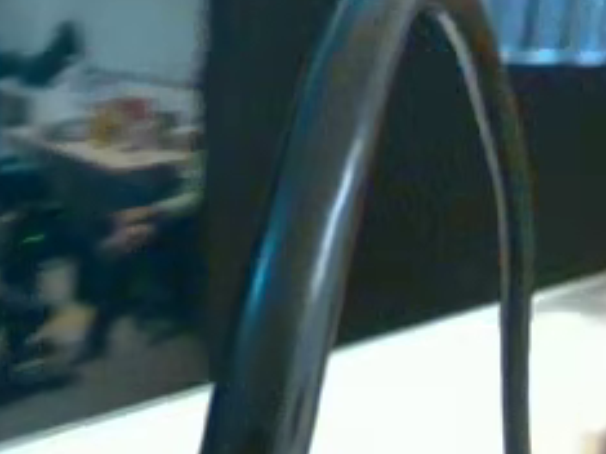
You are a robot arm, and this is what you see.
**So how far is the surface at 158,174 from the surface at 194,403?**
163 mm.

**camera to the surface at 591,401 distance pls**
890 mm.

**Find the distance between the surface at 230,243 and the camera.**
572 mm.

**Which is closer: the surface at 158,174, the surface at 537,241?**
The surface at 158,174.

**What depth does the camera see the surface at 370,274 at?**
677 mm.

